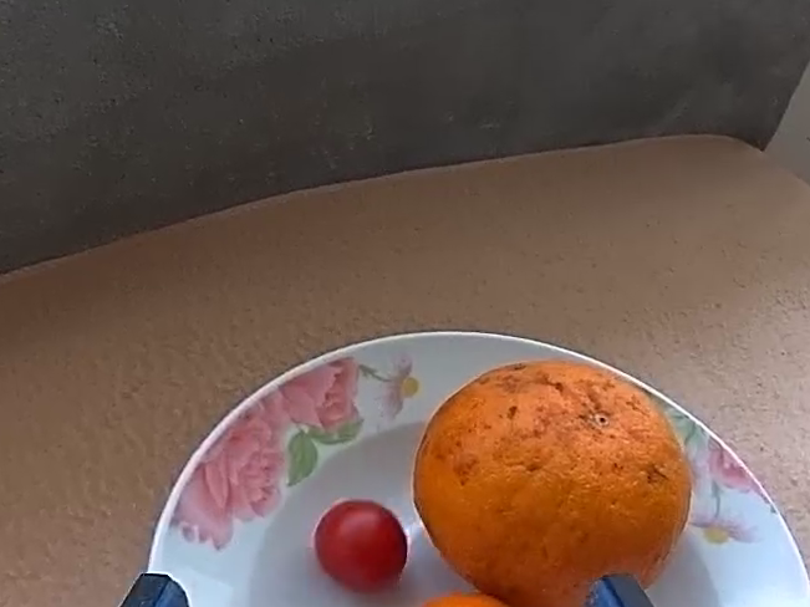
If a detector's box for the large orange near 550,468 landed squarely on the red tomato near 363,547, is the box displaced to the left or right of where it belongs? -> left
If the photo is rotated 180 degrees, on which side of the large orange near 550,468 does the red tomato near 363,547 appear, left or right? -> right
